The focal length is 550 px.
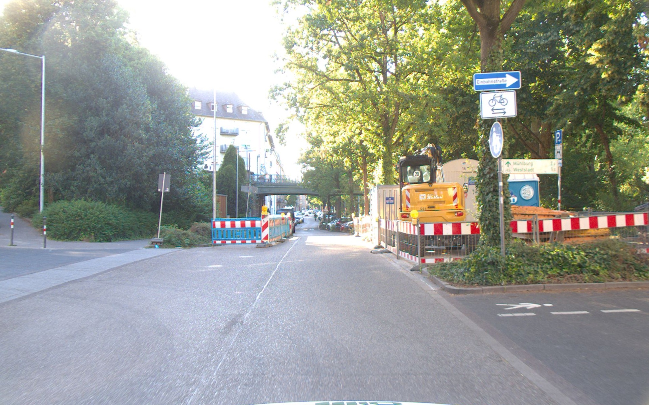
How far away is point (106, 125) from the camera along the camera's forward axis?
25743mm

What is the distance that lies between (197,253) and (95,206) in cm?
758

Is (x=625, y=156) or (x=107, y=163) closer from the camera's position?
(x=107, y=163)

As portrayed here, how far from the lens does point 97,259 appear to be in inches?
587

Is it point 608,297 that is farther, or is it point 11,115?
point 11,115

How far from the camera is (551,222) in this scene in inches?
466

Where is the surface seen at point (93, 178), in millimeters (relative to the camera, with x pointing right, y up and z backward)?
(-10645, 894, -24619)

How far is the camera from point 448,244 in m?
15.5

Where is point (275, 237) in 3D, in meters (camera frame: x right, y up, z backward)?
(-2.31, -1.53, -23.09)

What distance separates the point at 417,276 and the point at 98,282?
6419 mm

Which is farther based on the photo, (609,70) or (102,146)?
(102,146)

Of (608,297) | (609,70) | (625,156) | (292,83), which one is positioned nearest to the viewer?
(608,297)

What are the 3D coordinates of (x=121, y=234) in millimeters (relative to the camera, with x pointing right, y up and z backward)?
(-9350, -1495, -24456)

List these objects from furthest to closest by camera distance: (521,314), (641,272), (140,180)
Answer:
(140,180) > (641,272) > (521,314)

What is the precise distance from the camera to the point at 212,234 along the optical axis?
24518mm

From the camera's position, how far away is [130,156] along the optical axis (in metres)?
25.0

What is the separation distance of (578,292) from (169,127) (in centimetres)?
2835

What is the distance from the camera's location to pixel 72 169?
85.4 ft

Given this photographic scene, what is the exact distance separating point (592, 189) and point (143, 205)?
2258cm

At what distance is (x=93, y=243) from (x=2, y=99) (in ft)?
29.3

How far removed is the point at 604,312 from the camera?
7.25 metres

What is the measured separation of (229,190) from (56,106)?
2800 centimetres

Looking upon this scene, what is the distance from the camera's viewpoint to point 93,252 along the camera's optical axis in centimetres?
1730
